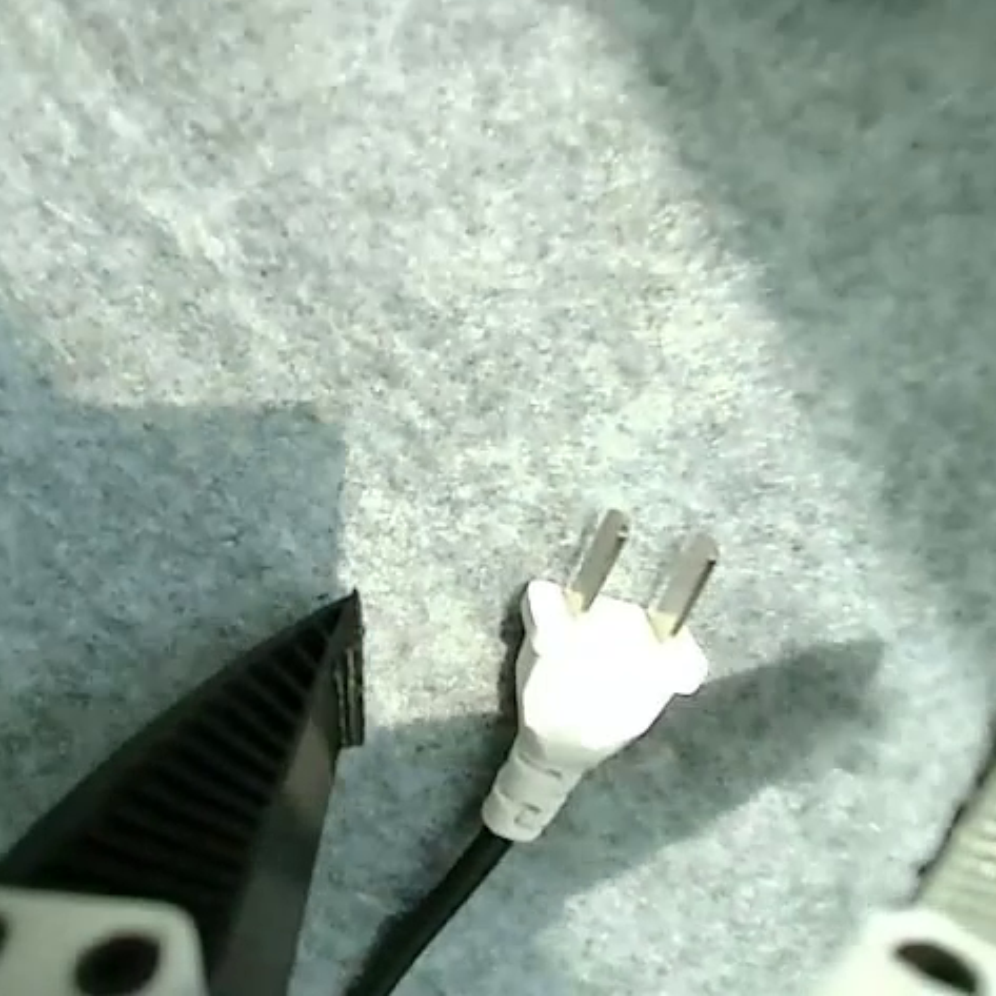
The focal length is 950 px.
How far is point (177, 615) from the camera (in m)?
0.130
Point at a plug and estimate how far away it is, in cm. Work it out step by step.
Location: (603, 660)
Edges: (516, 666), (673, 696)
Span in pixels = √((673 - 516)² + (696 - 666)²) = 160 px
True span ≈ 2.3 cm
Distance from the camera = focal length × true span / span in pixels = 950 × 2.3 / 160 = 13.7 cm
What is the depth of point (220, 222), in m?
0.109
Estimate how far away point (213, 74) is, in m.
0.103
